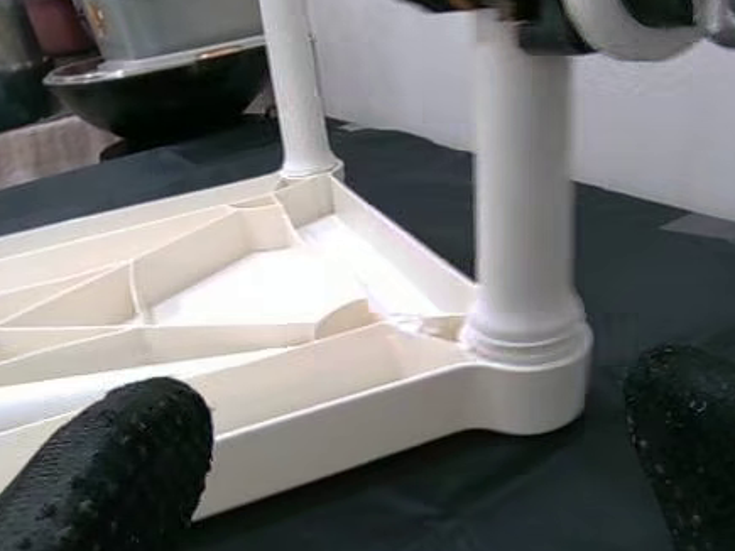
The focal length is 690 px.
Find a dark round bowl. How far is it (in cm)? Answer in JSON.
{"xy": [193, 107], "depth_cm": 93.2}
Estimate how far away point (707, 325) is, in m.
0.373
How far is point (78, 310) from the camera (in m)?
0.408
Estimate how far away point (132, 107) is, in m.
0.920
